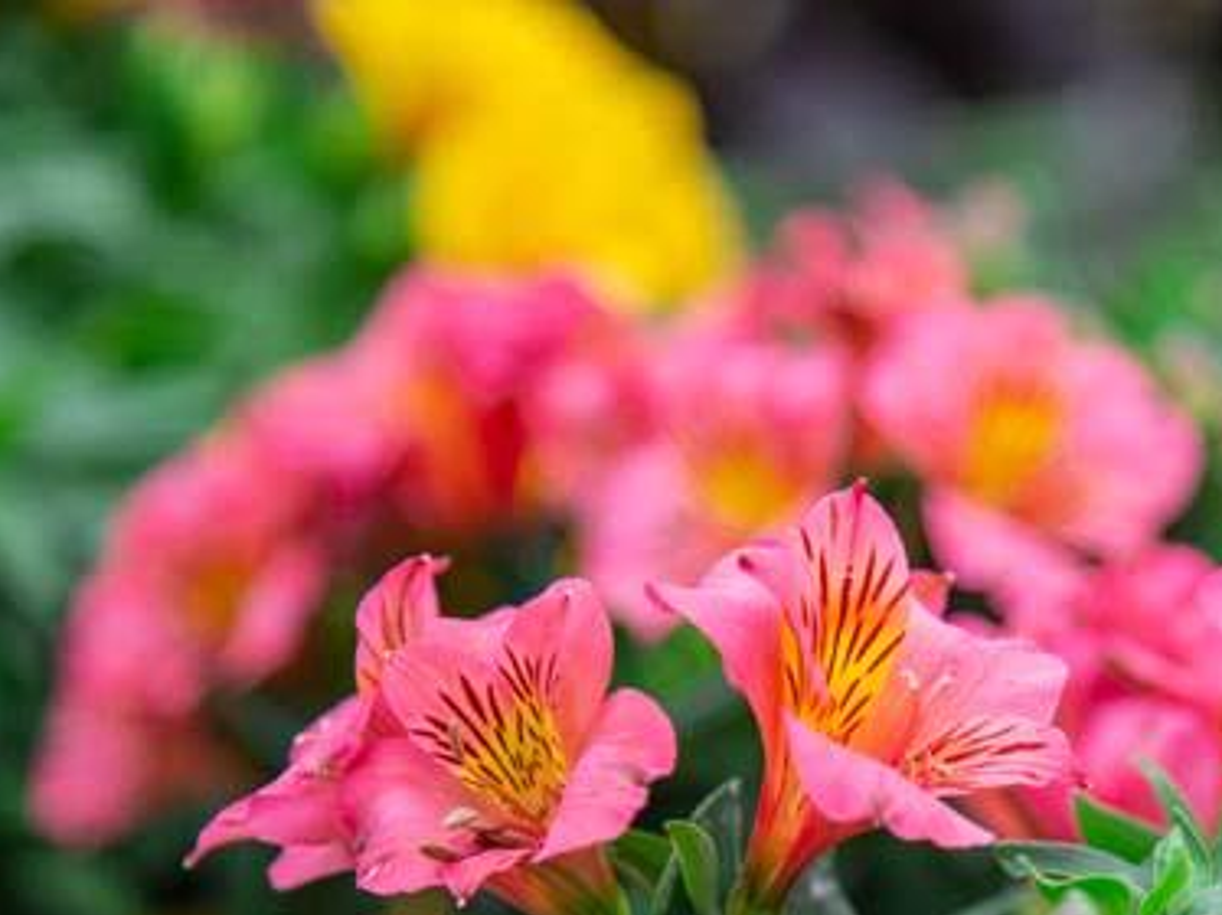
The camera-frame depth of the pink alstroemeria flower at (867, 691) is 62.4 cm.
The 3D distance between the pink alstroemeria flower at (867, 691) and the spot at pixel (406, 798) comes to 6.9 cm.
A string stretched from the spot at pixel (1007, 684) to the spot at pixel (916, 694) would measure 1.6 cm.
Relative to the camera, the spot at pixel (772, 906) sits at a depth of 63.2 cm.
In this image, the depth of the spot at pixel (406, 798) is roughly 61.8 cm.
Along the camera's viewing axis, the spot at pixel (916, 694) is 62.2 cm out.
